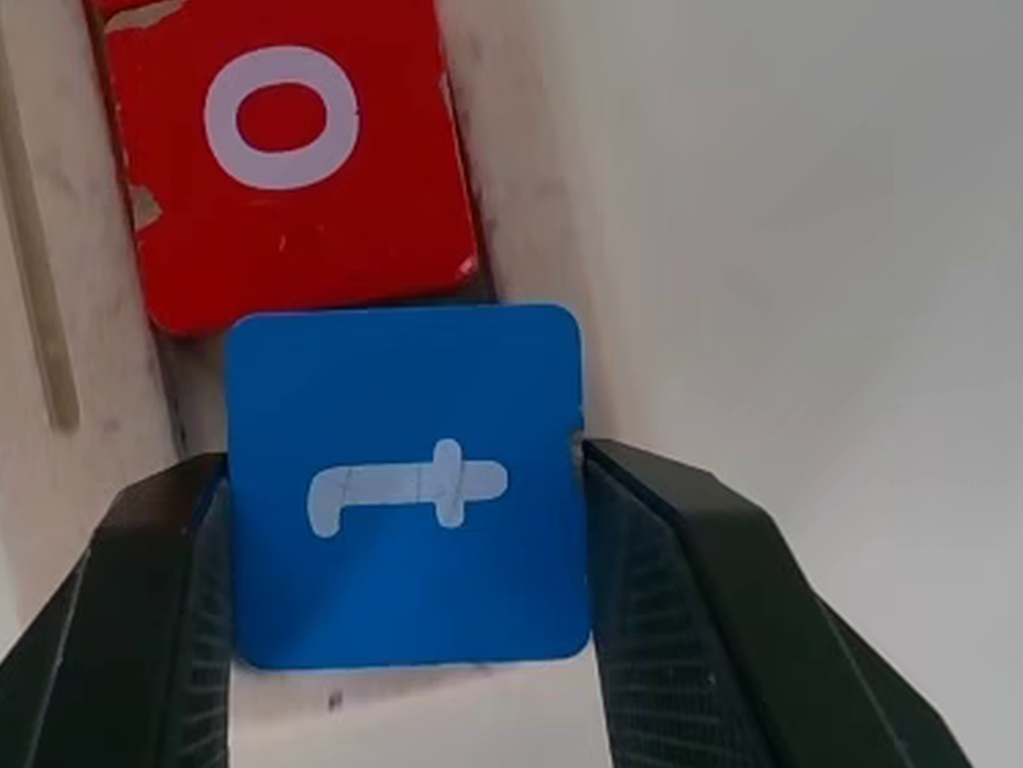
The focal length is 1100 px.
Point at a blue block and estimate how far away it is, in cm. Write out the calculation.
Location: (401, 437)
Edge pixels: (401, 311), (415, 662)
Apparent size = √((415 - 401)² + (662 - 311)²) = 351 px
Physical size ≈ 3.0 cm
Distance from the camera = focal length · physical size / apparent size = 1100 · 3.0 / 351 = 9.4 cm
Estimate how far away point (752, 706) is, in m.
0.06
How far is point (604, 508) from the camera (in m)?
0.09
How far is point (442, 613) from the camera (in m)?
0.09
